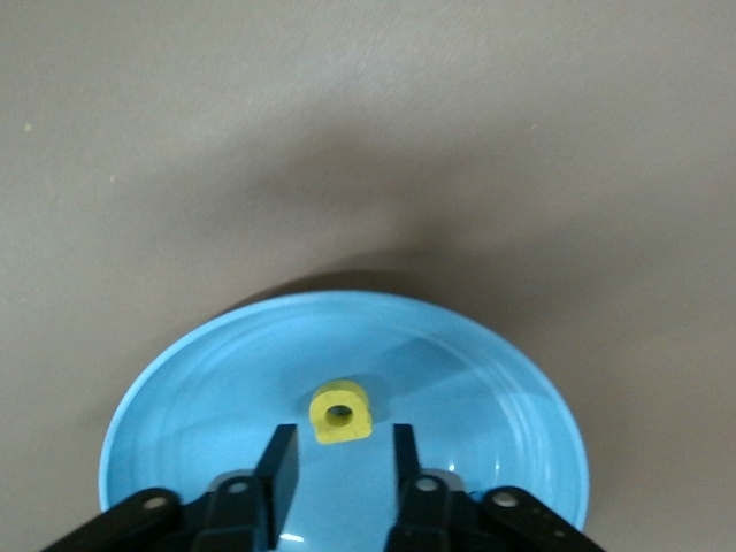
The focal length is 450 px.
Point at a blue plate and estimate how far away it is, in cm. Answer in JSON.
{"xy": [196, 420], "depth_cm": 18.3}
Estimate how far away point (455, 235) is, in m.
0.173
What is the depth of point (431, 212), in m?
0.170
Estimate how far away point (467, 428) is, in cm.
19.1
